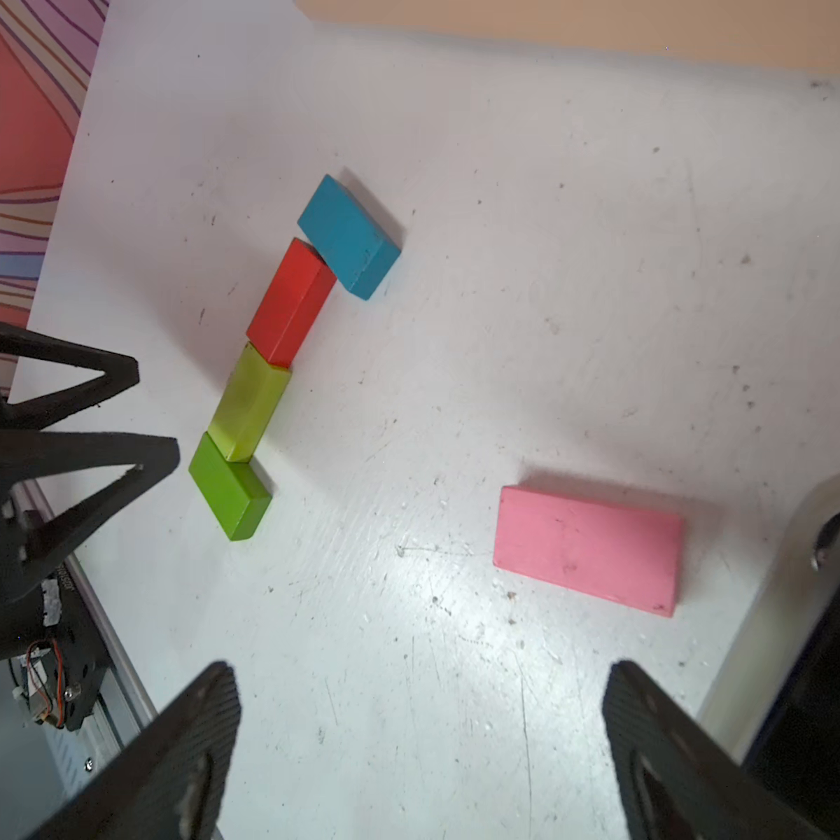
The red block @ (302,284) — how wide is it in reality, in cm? 3.2 centimeters or so.
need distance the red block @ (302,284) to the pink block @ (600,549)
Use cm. roughly 19.1 centimeters
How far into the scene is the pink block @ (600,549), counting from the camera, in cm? About 15.7 centimeters from the camera.
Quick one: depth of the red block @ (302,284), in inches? Approximately 9.9 inches.
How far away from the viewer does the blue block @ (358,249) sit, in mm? That's 229 millimeters.
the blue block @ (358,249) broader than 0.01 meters Yes
